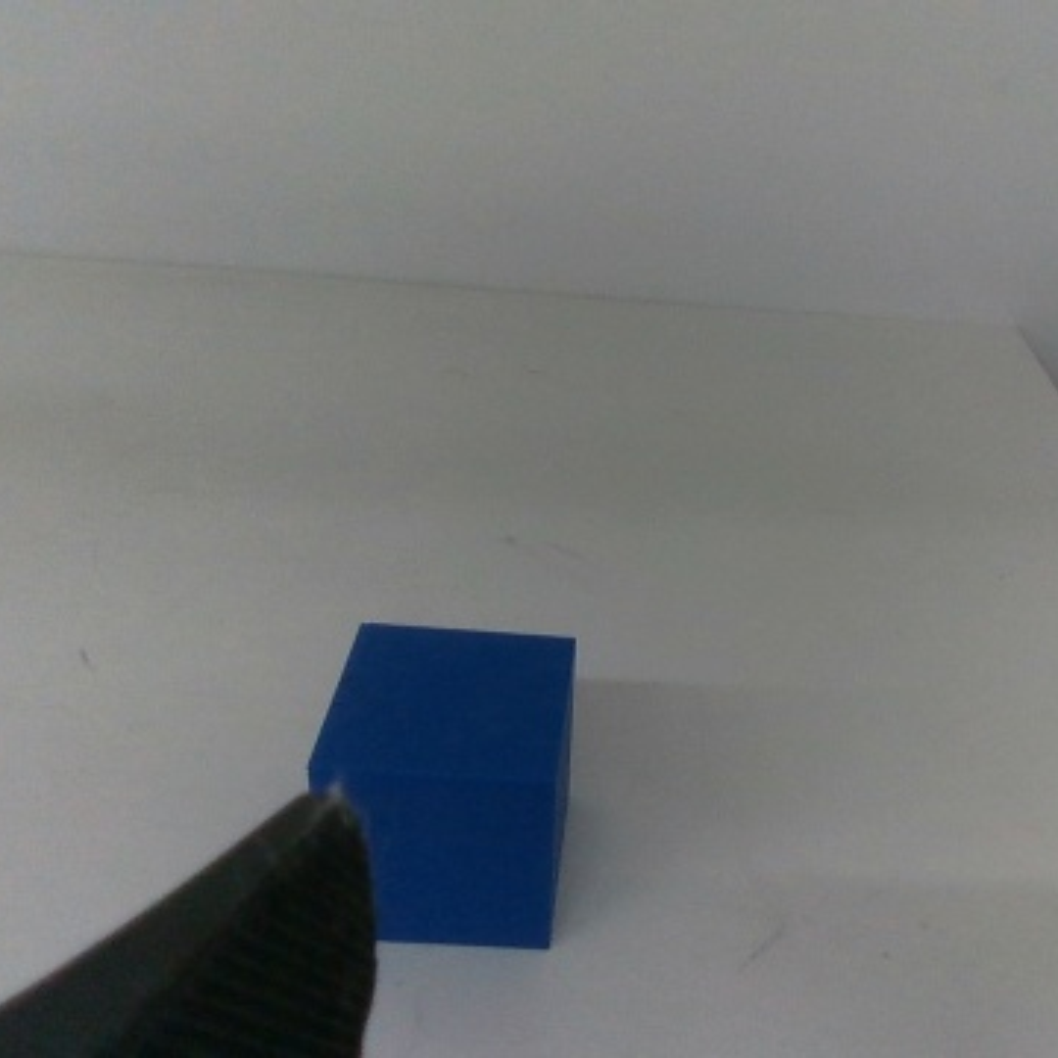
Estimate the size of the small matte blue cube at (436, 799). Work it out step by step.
Physical size: about 6.9 cm
Endpoints: (427, 942), (448, 631)
Apparent size = sqrt((448 - 427)^2 + (942 - 631)^2) = 312 px
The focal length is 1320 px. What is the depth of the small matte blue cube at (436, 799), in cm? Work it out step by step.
Depth = focal length * physical size / apparent size = 1320 * 6.9 / 312 = 29.2 cm
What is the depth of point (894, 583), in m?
0.447
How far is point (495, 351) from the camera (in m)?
0.588
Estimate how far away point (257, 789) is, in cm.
33.3
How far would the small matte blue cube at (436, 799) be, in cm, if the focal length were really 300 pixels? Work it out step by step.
Depth = focal length * physical size / apparent size = 300 * 6.9 / 312 = 6.6 cm
